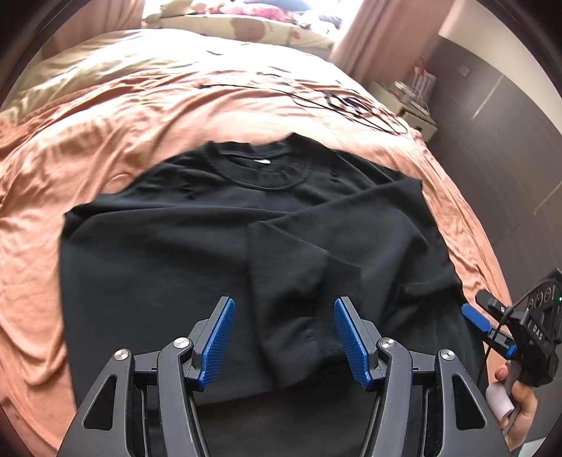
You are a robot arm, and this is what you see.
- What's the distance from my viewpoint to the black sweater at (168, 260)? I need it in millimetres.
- It's about 194 millimeters away.
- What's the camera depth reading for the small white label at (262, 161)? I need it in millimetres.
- That's 295 millimeters.
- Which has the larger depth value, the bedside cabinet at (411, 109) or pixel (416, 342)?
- My answer is the bedside cabinet at (411, 109).
